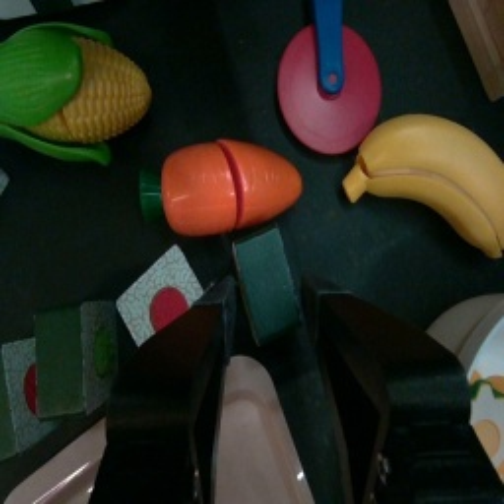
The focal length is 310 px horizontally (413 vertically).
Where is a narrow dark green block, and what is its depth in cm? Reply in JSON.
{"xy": [260, 282], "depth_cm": 13.0}
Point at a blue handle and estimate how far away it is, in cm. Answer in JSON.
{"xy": [329, 83], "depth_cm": 15.5}
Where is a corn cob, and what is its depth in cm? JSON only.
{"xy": [69, 83], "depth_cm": 13.3}
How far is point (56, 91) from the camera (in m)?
0.133
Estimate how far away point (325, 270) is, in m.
0.160
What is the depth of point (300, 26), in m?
0.175
